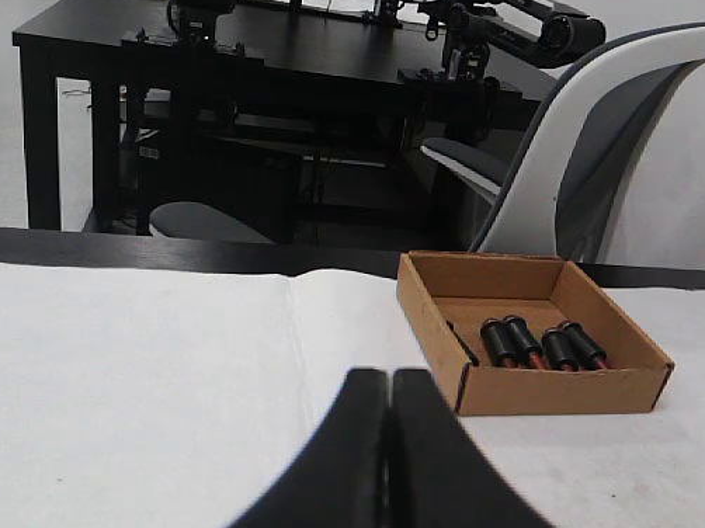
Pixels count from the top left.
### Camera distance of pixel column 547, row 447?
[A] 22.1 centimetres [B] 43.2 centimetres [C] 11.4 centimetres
B

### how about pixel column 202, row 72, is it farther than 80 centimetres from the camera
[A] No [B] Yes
B

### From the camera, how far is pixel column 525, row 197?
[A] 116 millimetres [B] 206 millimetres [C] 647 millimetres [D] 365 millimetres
C

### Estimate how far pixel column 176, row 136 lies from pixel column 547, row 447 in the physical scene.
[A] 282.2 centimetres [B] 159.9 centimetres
B

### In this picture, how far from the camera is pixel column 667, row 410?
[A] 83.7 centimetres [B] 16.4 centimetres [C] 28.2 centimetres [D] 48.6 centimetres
D

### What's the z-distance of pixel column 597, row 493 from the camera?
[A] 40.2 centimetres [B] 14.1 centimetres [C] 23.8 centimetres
A

